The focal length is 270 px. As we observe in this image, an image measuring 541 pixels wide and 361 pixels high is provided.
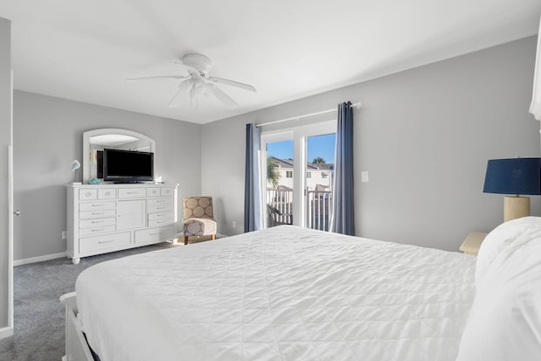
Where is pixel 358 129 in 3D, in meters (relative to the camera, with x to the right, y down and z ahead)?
(1.09, -0.62, 3.29)

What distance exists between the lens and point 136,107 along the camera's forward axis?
14.8 ft

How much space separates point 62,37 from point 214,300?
2.57 m

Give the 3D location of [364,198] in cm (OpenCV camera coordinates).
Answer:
(114, 22, 325)

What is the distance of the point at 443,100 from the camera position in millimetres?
2640

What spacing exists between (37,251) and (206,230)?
2.36 meters

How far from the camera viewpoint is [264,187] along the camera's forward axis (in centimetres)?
455

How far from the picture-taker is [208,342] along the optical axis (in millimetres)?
826

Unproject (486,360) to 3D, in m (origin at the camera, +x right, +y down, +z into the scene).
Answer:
(0.40, 0.34, 0.50)

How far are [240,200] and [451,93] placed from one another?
11.4 feet

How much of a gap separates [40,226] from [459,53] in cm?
558

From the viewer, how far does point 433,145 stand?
106 inches

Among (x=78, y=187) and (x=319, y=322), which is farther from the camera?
(x=78, y=187)

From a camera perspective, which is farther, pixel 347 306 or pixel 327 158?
pixel 327 158

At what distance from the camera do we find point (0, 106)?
1980 millimetres

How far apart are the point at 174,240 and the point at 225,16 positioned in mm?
4178

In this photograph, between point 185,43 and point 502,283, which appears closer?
point 502,283

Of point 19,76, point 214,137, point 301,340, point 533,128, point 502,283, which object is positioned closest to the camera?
point 502,283

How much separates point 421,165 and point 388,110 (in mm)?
723

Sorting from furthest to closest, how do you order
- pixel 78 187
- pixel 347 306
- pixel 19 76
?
pixel 78 187
pixel 19 76
pixel 347 306

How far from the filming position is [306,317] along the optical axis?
97cm

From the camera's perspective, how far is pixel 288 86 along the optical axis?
349cm

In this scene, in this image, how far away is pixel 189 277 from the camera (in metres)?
1.37
